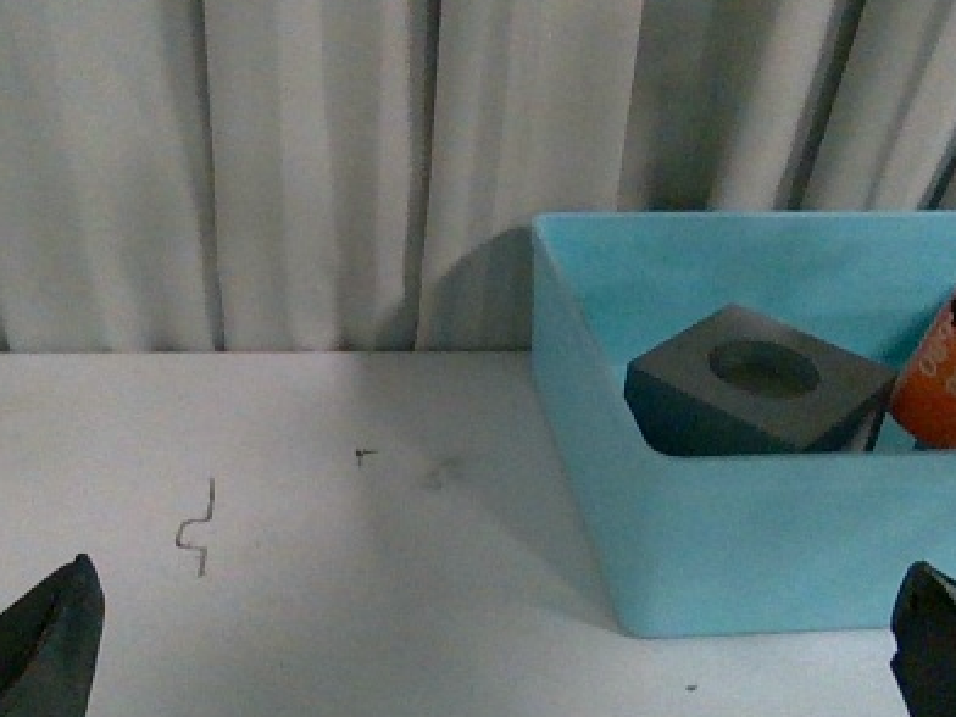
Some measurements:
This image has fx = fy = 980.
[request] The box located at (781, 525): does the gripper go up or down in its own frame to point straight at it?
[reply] down
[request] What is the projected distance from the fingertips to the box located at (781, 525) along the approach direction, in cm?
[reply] 21.9
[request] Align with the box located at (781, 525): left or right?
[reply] right
